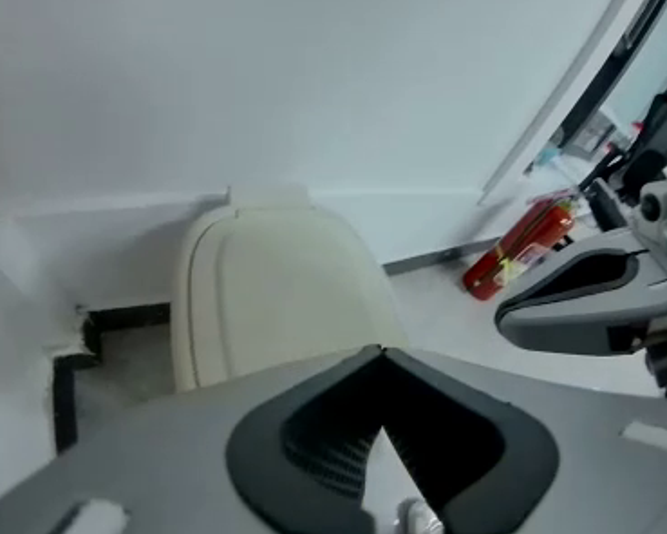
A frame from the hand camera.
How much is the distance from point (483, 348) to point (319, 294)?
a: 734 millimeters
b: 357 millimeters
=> a
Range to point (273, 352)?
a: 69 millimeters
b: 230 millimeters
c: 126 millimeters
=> b
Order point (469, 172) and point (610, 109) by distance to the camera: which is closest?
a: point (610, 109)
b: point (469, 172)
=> b
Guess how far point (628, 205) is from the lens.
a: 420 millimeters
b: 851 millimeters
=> b
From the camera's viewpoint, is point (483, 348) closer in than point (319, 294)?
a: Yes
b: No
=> b
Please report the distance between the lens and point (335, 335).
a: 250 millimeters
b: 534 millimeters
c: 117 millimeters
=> a
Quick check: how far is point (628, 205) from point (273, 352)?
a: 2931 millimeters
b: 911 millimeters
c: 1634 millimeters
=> c
